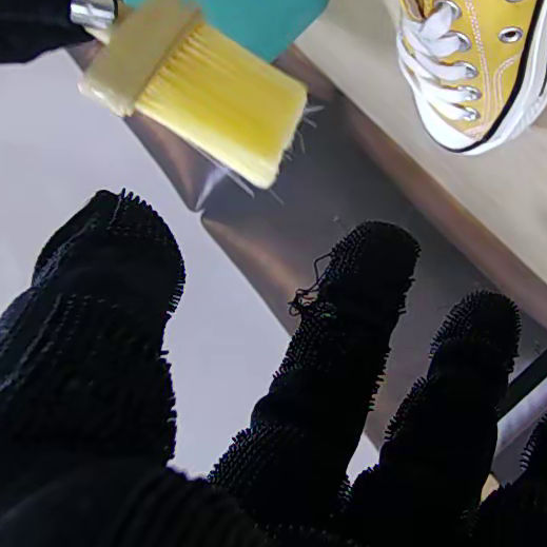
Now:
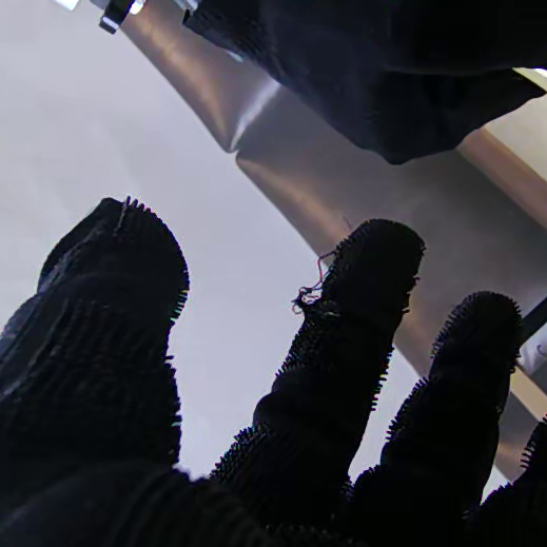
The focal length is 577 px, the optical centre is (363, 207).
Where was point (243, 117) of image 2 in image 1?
[210, 178]
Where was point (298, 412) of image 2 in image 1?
on the gripper
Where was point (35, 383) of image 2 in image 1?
on the gripper
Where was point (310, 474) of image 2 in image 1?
on the gripper
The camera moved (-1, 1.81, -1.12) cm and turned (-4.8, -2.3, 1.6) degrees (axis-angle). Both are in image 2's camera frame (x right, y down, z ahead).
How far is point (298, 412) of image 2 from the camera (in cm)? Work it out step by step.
In image 1: it moves with the camera, so can't triangulate
Depth by eye ≈ 10.8 cm
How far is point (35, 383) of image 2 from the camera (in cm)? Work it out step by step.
In image 1: it moves with the camera, so can't triangulate
Depth by eye ≈ 6.8 cm
